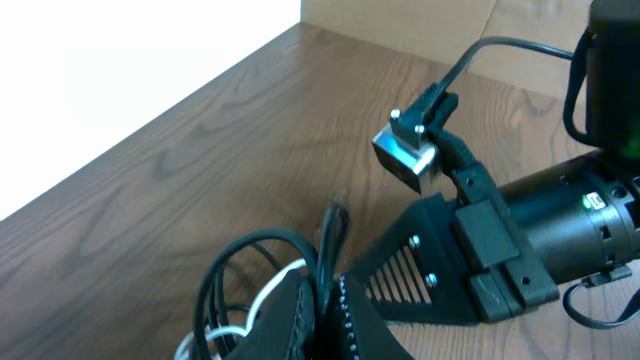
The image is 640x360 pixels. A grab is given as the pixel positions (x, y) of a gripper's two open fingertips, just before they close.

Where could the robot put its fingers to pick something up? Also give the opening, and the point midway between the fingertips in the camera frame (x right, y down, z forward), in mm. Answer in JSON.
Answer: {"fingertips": [[217, 245], [237, 272]], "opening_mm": 39, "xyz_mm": [-98, 81, 336]}

